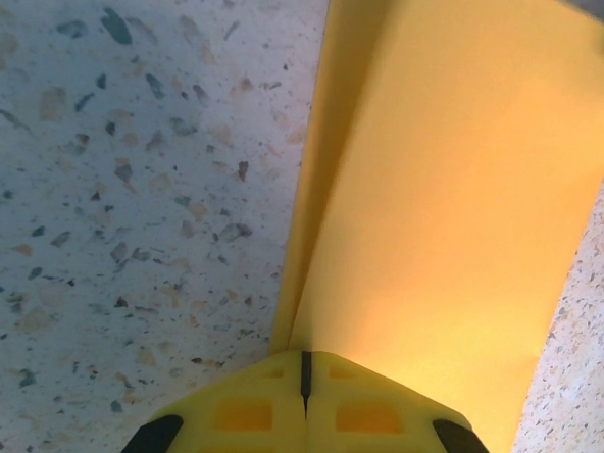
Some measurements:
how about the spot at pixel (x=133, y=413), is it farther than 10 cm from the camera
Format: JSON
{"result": false}
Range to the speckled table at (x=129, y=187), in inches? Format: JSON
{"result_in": 2.6}
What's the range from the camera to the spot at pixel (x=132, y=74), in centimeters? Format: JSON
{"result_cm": 6.1}
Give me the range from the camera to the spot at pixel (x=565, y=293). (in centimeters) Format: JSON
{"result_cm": 13.1}
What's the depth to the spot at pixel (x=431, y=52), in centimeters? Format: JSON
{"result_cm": 8.0}
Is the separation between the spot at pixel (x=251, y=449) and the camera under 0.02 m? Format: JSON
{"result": false}
